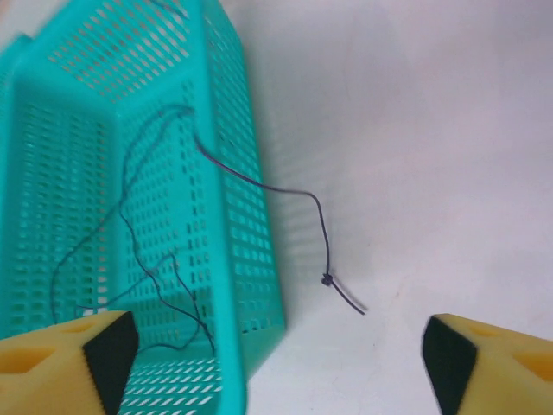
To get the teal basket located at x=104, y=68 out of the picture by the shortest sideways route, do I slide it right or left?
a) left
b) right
a)
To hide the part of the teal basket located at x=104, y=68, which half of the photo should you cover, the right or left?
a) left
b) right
a)
